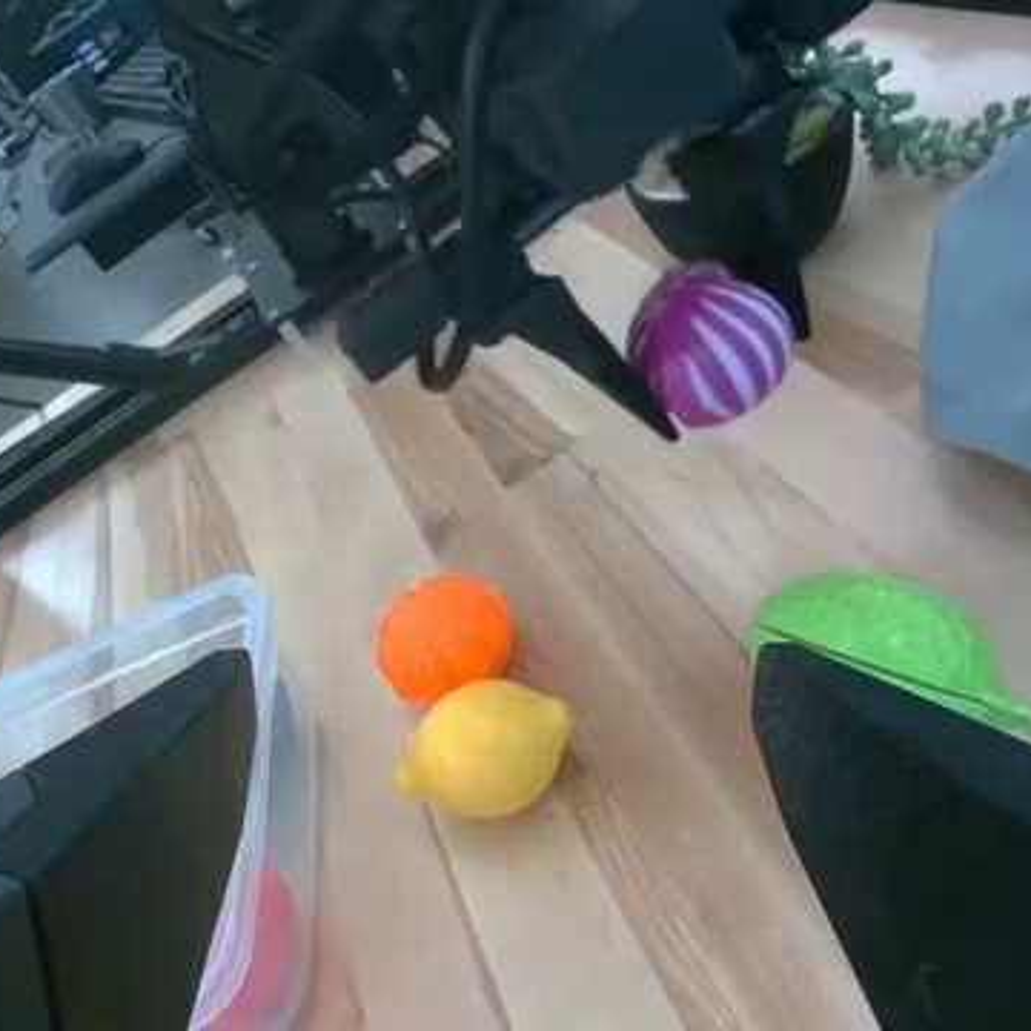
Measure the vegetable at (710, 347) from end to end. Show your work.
Actual size ≈ 5.2 cm
Edge pixels: (651, 287), (762, 399)
Apparent size = √((762 - 651)² + (399 - 287)²) = 158 px
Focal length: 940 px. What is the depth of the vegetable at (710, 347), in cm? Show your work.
Depth = focal length × actual size / apparent size = 940 × 5.2 / 158 = 30.9 cm
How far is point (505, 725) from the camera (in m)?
0.292
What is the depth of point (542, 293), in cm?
26.8
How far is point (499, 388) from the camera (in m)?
0.489
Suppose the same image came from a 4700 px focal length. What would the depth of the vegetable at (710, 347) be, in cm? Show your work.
Depth = focal length × actual size / apparent size = 4700 × 5.2 / 158 = 154.7 cm
